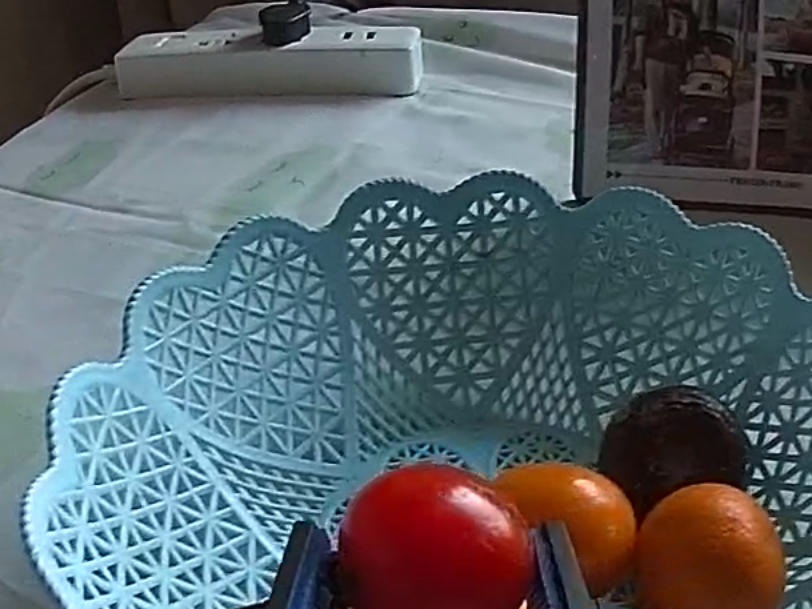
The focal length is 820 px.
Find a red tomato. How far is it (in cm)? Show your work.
Pixel: (435, 567)
Edge pixels: (338, 556), (531, 556)
Apparent size = 531 − 338 = 193 px
True size ≈ 2.7 cm
Depth = focal length × true size ÷ apparent size = 820 × 2.7 ÷ 193 = 11.5 cm
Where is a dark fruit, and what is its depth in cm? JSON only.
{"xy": [672, 435], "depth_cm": 20.5}
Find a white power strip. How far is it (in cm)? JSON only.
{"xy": [339, 56], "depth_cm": 44.4}
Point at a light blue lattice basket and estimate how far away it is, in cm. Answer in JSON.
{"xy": [480, 327], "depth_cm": 26.0}
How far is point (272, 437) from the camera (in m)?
0.23
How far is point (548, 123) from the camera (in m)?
0.42
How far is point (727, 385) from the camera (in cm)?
23.0
